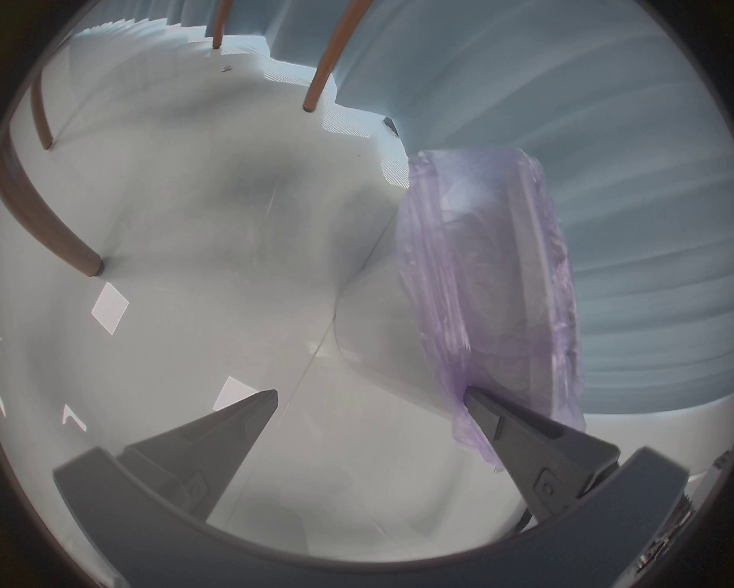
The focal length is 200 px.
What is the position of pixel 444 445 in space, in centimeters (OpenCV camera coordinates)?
(18.1, 35.3, 37.5)

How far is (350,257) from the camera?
302 millimetres

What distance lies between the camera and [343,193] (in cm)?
31.0

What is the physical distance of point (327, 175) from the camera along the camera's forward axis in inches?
11.74

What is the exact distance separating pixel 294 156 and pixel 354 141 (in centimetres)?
14.2

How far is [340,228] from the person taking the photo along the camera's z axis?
299 millimetres

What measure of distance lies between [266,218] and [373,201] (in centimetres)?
19.1

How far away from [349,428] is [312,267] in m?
0.256

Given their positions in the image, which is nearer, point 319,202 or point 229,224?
point 229,224

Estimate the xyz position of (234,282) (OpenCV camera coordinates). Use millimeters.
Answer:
(-159, -14, 212)

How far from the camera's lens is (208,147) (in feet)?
0.647

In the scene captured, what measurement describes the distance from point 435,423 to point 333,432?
0.783ft

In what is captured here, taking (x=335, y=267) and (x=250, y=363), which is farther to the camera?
(x=335, y=267)

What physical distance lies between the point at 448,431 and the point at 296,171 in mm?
606

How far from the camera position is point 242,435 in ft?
0.199

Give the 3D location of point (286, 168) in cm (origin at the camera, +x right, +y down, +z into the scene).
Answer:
(-12.3, -19.4, 26.2)

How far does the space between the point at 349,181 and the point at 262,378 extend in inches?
13.21

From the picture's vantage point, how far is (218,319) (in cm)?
19.7

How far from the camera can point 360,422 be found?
0.290 meters

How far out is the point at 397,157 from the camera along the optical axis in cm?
40.1

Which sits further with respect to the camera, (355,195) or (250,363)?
(355,195)
